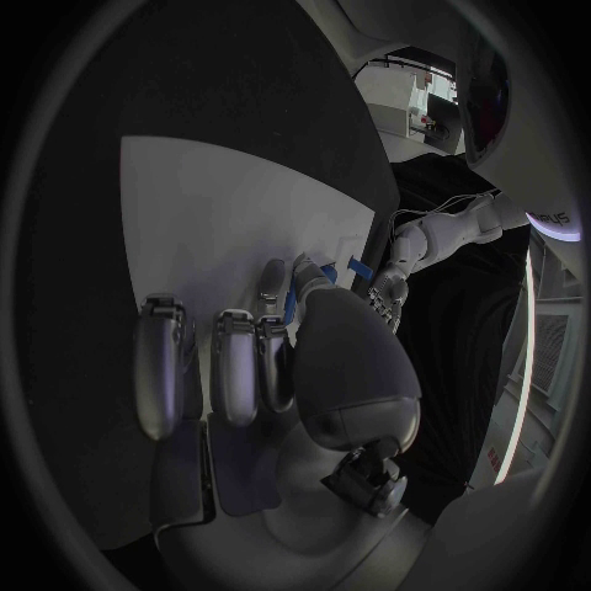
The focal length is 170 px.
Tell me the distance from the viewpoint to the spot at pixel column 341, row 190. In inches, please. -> 7.5 inches.
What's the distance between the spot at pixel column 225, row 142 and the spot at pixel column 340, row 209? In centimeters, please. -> 16.3 centimeters.
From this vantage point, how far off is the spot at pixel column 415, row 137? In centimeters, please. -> 98.6 centimeters.
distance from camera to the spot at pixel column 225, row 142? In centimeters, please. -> 7.7 centimeters.
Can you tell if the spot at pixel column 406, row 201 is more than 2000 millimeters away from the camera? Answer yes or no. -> No.
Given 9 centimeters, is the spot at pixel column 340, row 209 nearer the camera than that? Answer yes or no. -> No.
